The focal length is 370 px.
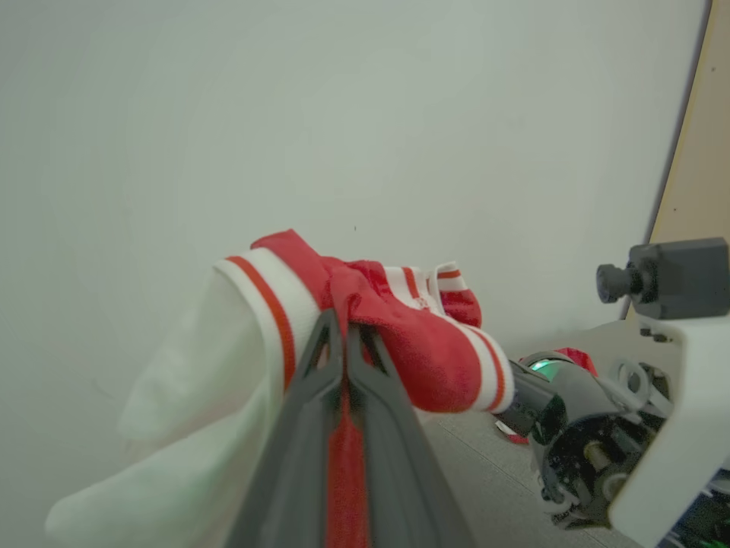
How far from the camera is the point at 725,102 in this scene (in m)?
1.18

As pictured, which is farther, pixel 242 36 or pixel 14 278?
pixel 242 36

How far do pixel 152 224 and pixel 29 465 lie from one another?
36.2cm

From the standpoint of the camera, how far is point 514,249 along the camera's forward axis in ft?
3.27

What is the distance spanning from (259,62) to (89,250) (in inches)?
13.43

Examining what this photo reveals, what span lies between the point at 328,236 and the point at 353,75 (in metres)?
0.26

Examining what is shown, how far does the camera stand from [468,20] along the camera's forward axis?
0.72 m

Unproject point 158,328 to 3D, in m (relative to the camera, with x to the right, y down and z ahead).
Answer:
(-0.295, 0.077, 0.505)

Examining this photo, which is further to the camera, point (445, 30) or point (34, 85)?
point (445, 30)

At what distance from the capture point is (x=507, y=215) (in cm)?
94.4

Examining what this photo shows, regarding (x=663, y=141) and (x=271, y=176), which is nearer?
(x=271, y=176)

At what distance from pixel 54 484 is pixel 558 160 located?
4.061ft

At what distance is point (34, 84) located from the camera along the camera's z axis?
37.2cm

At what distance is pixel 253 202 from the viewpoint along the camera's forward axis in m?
0.56

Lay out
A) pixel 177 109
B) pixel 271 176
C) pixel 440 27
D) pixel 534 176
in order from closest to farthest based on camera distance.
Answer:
pixel 177 109 → pixel 271 176 → pixel 440 27 → pixel 534 176

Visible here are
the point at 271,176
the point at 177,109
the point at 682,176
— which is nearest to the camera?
the point at 177,109

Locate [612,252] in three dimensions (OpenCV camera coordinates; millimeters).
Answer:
(872, -76, 1380)

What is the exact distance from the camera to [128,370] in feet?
1.61

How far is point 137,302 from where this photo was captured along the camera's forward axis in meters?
0.48

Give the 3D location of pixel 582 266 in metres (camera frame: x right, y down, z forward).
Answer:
(0.697, -0.025, 1.255)

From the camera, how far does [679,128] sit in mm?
1479

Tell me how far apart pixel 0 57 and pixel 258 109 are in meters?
0.29

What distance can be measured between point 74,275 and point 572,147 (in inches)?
45.17
